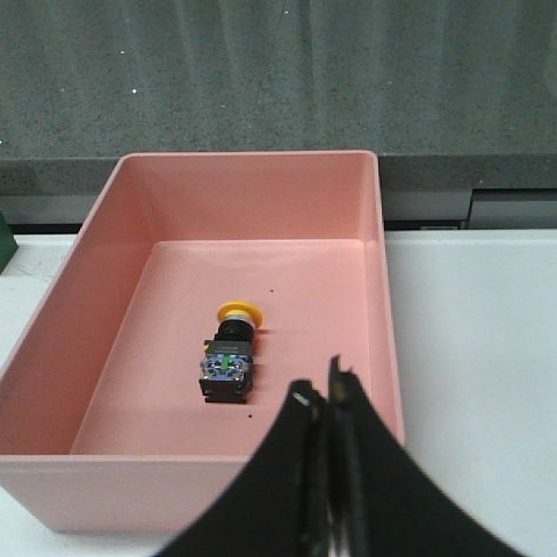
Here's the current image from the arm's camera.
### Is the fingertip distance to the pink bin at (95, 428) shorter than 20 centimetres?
No.

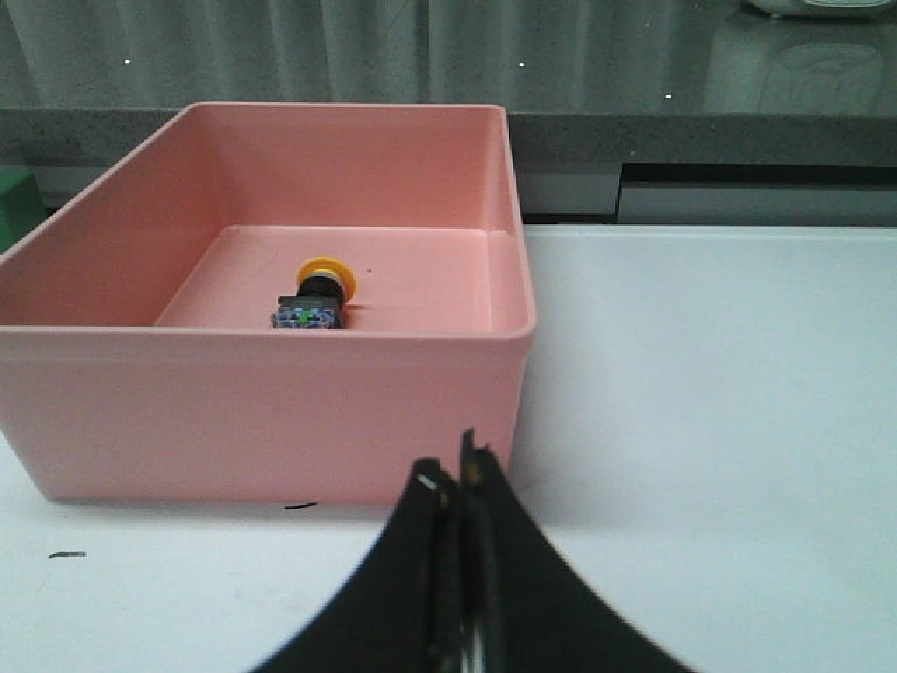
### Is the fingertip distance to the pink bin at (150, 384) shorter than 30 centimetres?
Yes.

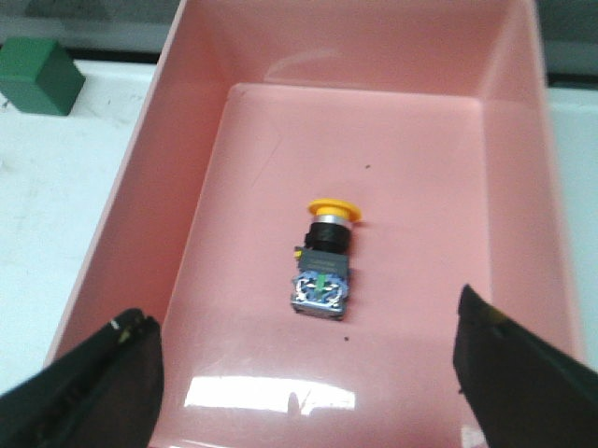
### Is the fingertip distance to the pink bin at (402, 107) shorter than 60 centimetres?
Yes.

